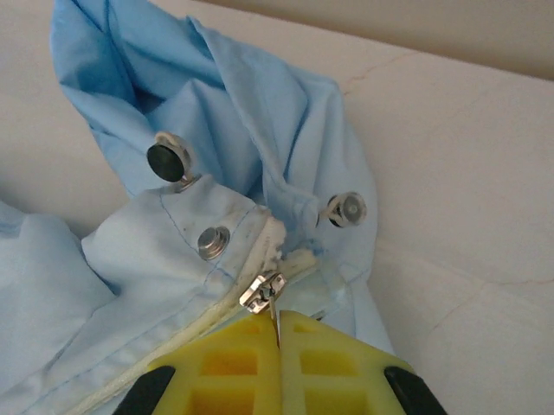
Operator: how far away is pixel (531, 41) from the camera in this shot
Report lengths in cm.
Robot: 21.3 cm
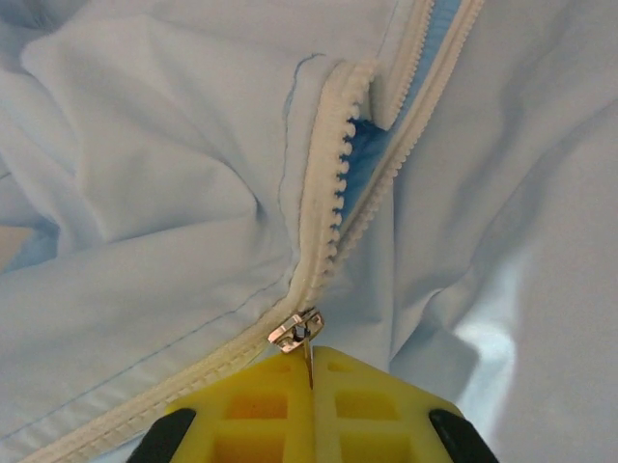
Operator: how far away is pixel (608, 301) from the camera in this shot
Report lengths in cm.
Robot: 16.9 cm
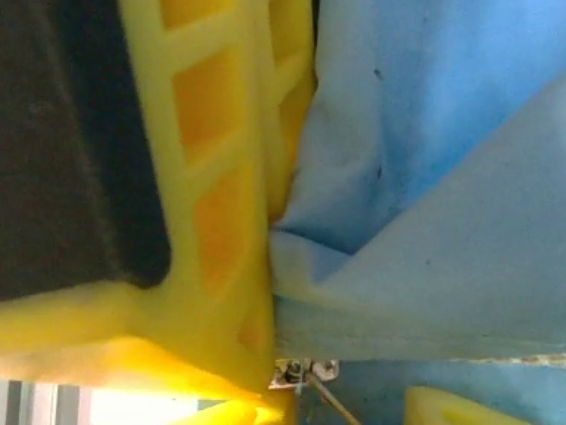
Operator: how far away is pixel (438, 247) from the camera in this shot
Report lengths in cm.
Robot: 7.5 cm
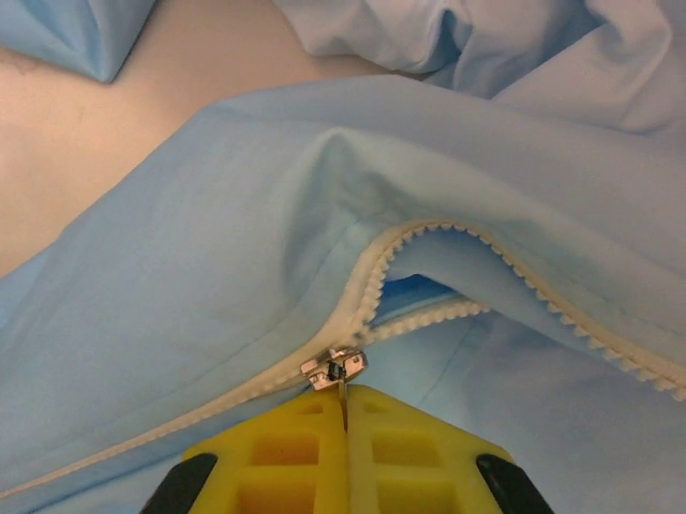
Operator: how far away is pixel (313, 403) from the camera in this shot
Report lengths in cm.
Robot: 8.1 cm
